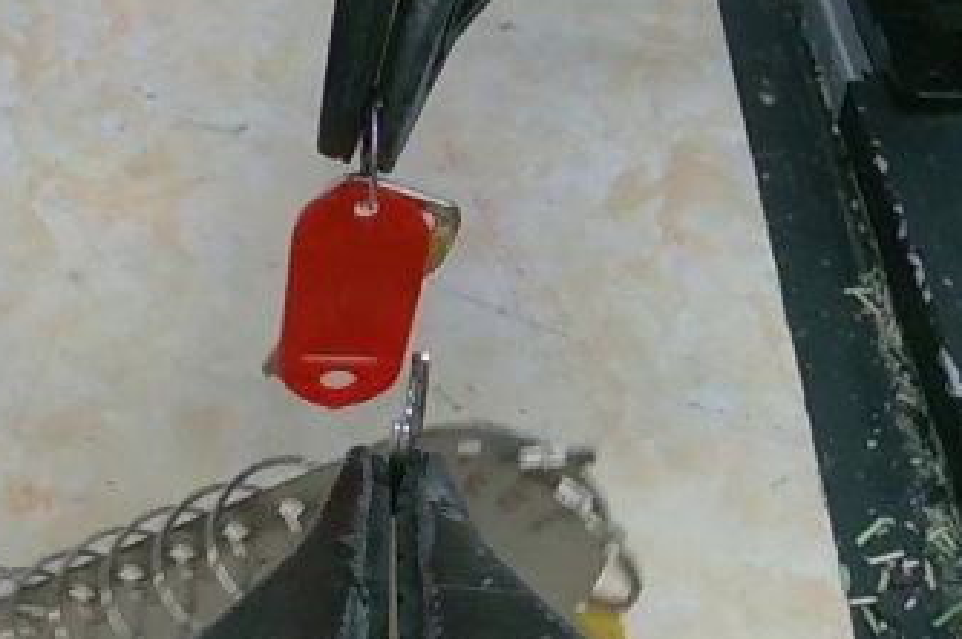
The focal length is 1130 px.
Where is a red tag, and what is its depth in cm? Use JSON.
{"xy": [355, 251], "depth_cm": 17.5}
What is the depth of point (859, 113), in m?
0.397
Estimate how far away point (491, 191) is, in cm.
37.5
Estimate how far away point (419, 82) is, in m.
0.163
